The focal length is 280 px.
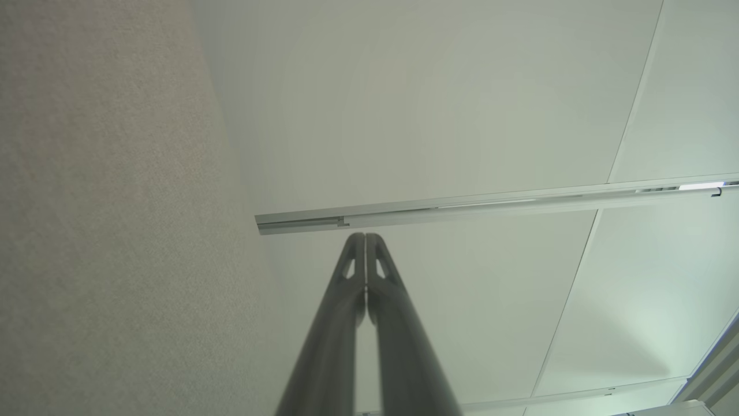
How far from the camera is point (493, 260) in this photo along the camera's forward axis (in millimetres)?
879

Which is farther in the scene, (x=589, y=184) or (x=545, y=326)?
(x=545, y=326)

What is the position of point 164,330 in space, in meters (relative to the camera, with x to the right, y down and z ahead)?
(-0.162, 0.086, 0.216)

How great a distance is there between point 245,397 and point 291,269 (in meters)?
0.533

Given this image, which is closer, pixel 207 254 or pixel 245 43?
pixel 207 254

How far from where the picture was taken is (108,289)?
17.3 cm

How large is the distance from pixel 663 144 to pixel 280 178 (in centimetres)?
102.9

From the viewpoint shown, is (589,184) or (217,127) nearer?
(217,127)

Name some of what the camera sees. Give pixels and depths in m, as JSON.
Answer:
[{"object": "metal rail", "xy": [491, 203], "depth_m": 0.788}]

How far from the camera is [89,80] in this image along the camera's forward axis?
17.2 centimetres

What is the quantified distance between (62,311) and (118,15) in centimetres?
21.8

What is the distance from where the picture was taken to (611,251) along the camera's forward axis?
874 millimetres

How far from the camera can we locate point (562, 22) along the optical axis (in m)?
0.593

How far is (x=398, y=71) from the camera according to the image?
0.623 metres

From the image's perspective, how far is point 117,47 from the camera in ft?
0.654

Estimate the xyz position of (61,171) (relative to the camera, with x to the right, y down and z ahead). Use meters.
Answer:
(-0.176, -0.028, 0.150)

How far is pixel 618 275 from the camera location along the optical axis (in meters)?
0.920
